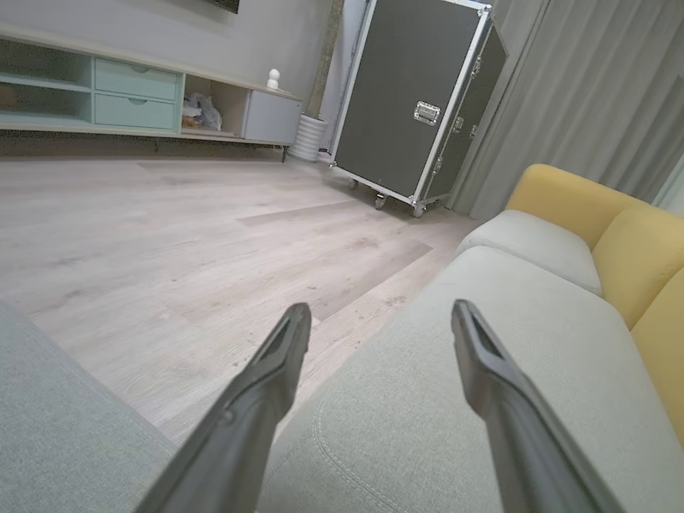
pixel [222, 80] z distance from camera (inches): 84.3
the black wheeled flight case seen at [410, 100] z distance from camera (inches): 87.0
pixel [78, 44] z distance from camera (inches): 62.0
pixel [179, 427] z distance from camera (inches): 27.4
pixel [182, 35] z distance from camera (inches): 87.3
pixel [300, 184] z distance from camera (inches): 96.7
